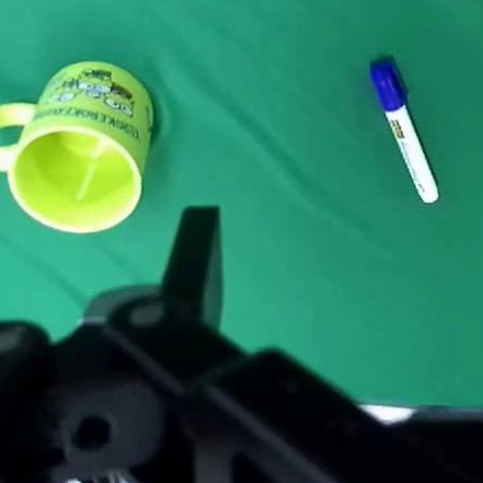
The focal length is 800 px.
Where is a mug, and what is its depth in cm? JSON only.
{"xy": [75, 159], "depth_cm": 61.1}
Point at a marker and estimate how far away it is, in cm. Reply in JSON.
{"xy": [387, 77], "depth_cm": 59.3}
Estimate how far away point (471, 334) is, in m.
0.770
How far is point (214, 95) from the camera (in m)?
0.610
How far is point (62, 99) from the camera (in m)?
0.541
